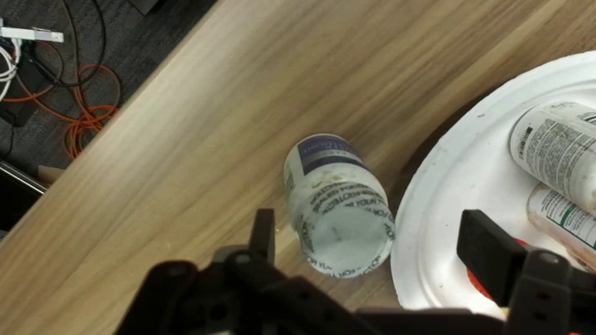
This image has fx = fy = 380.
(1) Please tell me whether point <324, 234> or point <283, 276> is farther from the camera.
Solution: Point <324, 234>
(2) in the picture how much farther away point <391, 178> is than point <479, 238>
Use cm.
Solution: 9.5 centimetres
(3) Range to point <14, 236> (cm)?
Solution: 23.2 centimetres
